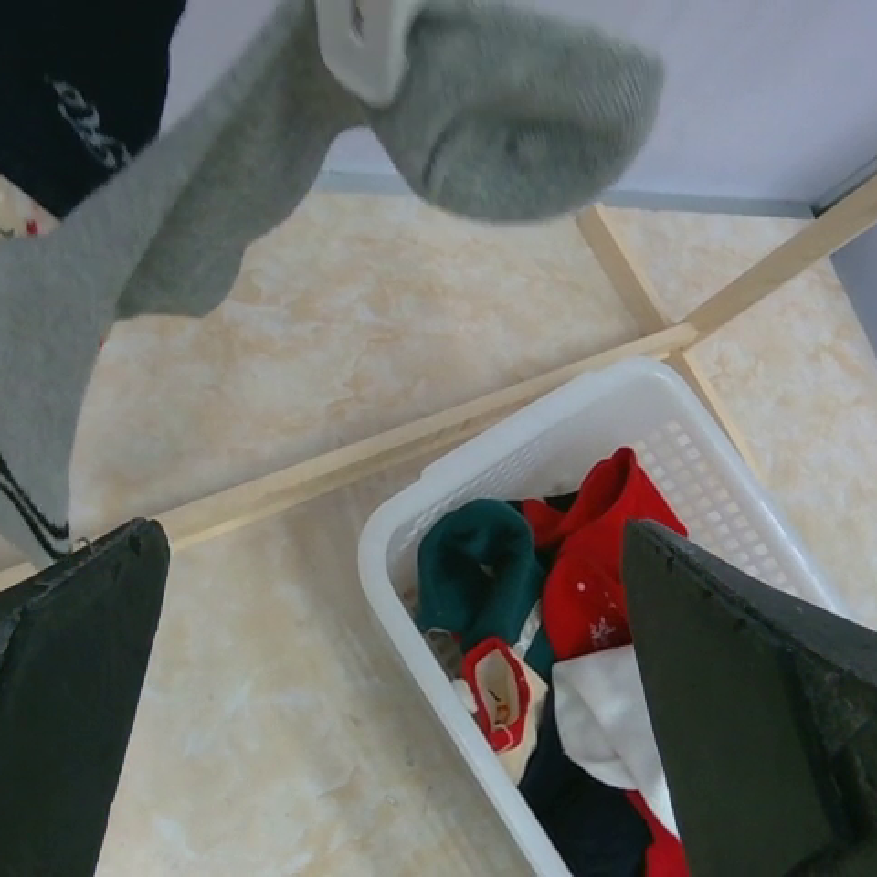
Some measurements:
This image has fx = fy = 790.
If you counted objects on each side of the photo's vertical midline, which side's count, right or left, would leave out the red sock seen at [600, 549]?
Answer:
Left.
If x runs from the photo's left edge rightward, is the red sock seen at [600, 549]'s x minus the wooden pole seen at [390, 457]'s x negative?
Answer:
No.
